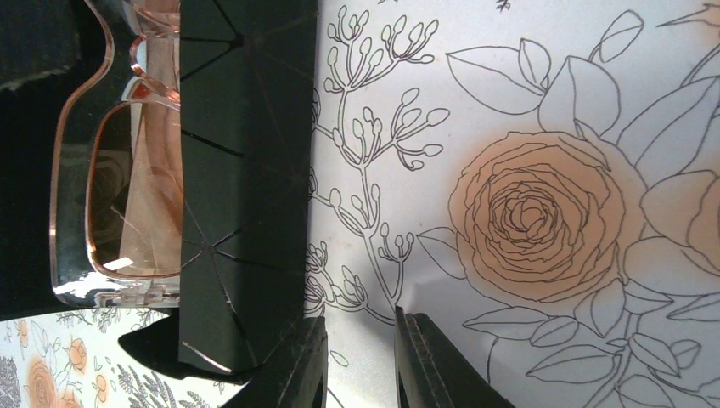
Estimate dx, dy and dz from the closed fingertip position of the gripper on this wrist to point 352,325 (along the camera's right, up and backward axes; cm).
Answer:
(-0.5, -0.1, -1.2)

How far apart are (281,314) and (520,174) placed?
7.3 cm

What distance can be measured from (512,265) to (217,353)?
7.5 cm

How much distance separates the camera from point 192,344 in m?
0.094

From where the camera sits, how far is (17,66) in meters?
0.079

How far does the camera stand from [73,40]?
85 millimetres

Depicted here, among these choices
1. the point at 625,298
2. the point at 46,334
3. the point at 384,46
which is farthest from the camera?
the point at 46,334

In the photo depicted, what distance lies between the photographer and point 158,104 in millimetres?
100

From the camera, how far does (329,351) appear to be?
11.1 centimetres

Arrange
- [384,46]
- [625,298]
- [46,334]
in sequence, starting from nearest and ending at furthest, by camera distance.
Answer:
[625,298]
[384,46]
[46,334]

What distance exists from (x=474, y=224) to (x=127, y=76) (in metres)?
0.097

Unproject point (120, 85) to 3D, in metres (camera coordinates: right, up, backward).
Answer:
(-0.063, 0.032, -0.095)

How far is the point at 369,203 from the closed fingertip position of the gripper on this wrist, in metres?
0.036

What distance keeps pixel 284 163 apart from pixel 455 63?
52 mm

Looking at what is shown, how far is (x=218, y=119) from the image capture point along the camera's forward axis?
0.088 metres

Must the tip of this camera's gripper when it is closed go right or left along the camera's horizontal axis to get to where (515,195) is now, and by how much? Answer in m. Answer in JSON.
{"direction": "right", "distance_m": 0.034}

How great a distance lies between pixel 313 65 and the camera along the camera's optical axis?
10.8 centimetres

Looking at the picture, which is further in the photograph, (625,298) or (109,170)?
(109,170)

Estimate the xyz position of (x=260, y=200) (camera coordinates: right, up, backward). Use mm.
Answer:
(-26, 2, -94)

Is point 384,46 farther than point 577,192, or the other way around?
point 384,46

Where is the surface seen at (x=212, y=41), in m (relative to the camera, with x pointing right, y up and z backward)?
(-0.036, 0.040, -0.087)

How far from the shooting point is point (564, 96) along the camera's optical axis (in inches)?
3.10

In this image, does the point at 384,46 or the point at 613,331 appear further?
the point at 384,46

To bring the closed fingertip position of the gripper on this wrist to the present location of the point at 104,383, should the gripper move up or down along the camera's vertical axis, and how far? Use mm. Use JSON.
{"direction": "down", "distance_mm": 54}

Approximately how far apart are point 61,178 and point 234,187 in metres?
0.051

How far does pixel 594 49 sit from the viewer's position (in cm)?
7.6

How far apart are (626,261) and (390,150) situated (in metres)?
0.059
